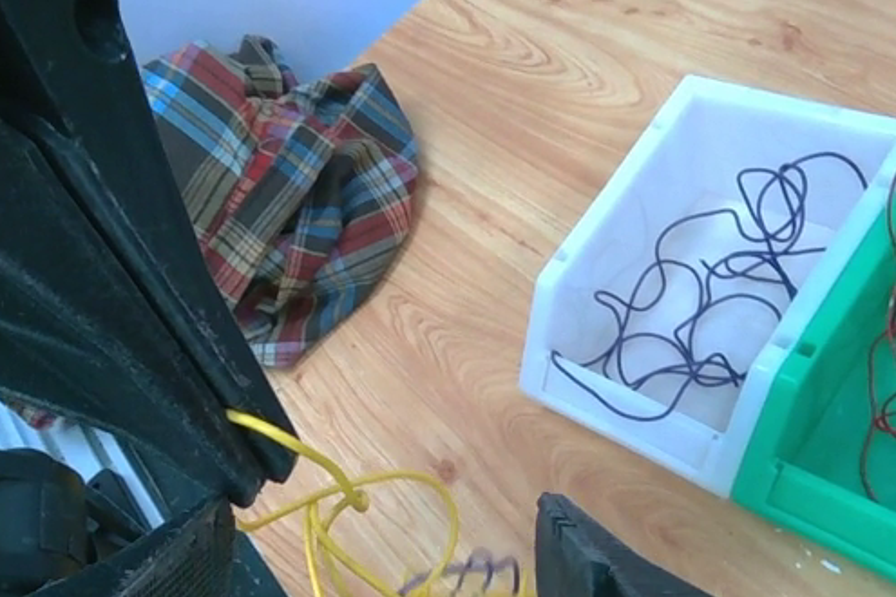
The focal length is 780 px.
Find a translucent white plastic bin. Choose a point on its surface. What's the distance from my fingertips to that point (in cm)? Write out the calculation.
Where the fingertips would meet: at (387, 514), depth ≈ 14.9 cm
Translucent white plastic bin: at (726, 127), depth ≈ 39.3 cm
Ahead = object depth − fingertip depth = 39.3 − 14.9 = 24.4 cm
Right of the fingertips ≈ 16.3 cm
Down from the fingertips ≈ -16.4 cm
Straight-line distance = √(ahead² + right² + down²) = √(24.4² + 16.3² + (-16.4)²) = 33.6 cm
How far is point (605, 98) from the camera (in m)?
0.524
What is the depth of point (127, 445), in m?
0.554
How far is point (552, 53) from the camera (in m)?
0.562
